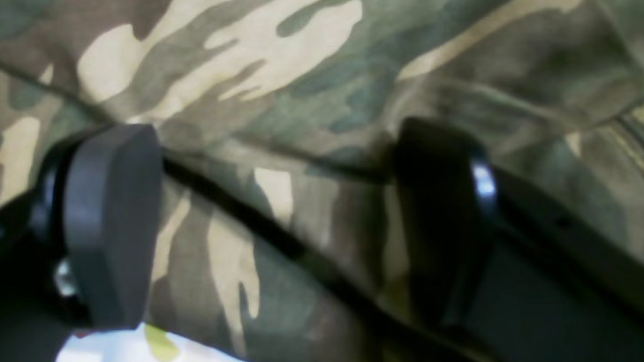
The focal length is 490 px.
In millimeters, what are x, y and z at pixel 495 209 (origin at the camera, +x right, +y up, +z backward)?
(27, -4, -79)

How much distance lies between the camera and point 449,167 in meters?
0.09

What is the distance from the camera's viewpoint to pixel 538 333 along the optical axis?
75 mm

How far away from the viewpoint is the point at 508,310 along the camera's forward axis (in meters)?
0.08

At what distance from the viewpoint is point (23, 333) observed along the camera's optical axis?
70 millimetres

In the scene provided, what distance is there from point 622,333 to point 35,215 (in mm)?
81

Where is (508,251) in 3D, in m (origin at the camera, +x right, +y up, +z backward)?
(0.028, -0.011, -0.078)

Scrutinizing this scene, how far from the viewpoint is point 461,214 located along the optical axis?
8.3 cm

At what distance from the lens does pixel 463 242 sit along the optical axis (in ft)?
0.27

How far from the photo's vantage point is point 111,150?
77 mm

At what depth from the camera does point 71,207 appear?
0.236ft

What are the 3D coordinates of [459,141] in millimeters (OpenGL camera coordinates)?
(23, 7, -84)

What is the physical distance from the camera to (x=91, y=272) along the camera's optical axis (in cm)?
7.6
